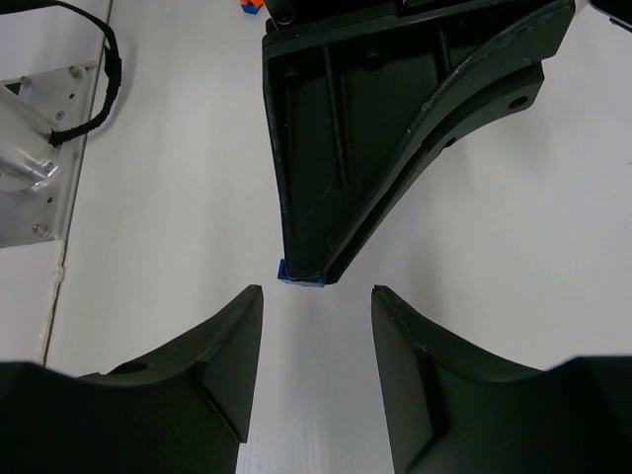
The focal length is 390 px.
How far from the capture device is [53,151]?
0.367 metres

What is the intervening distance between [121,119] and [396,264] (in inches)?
12.05

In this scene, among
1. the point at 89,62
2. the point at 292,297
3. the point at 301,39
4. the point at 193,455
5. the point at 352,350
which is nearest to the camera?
the point at 193,455

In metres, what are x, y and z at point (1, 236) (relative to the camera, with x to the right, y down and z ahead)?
(-0.294, -0.005, 0.352)

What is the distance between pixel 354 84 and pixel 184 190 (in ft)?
0.793

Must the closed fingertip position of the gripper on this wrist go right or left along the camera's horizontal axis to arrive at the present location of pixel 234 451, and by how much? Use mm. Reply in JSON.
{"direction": "left", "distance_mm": 21}

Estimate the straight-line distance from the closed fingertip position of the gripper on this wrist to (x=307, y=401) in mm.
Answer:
141

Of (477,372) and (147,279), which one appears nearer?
(477,372)

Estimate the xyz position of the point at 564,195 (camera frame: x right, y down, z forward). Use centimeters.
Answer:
(17.0, -3.3, 27.1)

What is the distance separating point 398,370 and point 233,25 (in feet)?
1.336

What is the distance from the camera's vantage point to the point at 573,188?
27.2 centimetres

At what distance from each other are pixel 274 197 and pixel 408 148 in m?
0.201

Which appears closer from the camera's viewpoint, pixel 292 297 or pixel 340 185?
pixel 340 185

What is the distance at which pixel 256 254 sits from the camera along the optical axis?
0.998 ft

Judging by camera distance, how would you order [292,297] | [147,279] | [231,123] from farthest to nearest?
[231,123], [147,279], [292,297]

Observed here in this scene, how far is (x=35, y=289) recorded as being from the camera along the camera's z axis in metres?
0.331

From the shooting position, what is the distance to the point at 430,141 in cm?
14.7

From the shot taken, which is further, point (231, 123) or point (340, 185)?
point (231, 123)

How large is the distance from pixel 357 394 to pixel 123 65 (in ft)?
1.322

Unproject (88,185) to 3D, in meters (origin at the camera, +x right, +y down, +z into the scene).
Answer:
(-0.222, -0.054, 0.364)

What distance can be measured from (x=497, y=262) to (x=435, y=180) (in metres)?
0.075

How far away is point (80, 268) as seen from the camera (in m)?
0.334

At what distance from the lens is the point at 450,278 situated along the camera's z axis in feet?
0.880

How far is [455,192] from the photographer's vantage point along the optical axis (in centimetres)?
28.8

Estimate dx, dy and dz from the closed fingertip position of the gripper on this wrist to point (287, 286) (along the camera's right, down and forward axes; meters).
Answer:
(-0.024, 0.012, 0.141)

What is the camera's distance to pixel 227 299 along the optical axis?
29.6cm

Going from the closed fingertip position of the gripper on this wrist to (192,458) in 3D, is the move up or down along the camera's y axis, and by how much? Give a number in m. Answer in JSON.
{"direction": "down", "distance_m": 0.017}
